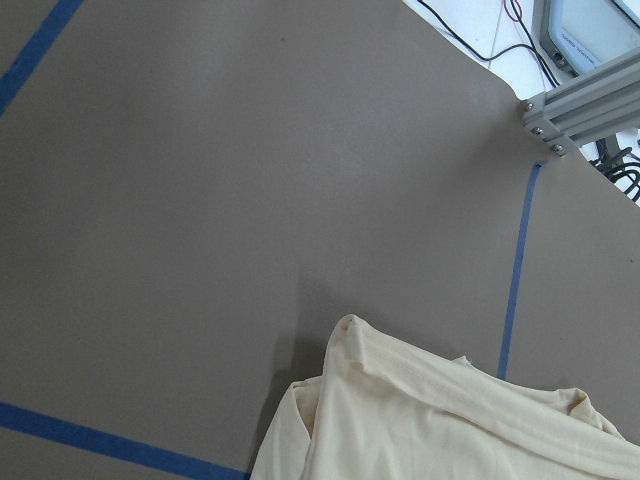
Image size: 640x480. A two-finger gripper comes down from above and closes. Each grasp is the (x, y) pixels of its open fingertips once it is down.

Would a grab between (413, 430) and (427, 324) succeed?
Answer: Yes

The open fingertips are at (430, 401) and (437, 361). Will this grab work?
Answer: No

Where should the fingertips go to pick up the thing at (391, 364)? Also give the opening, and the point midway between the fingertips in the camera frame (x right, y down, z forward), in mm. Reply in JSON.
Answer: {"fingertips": [[409, 414], [424, 336]], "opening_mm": 58, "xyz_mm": [71, 96, 341]}

